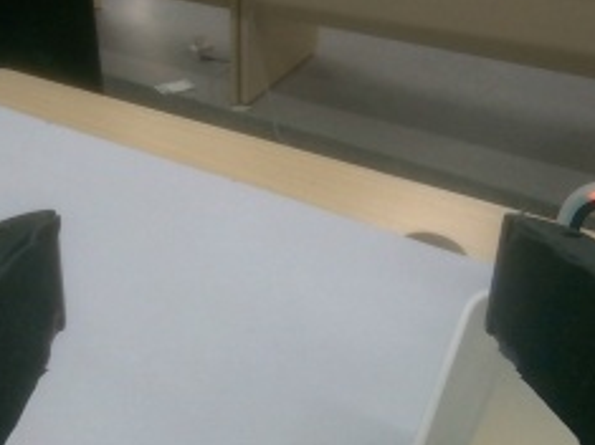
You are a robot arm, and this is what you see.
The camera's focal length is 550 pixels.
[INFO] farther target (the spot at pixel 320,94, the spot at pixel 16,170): The spot at pixel 320,94.
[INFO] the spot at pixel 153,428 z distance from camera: 0.26m.
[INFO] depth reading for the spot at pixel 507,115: 1.96m.
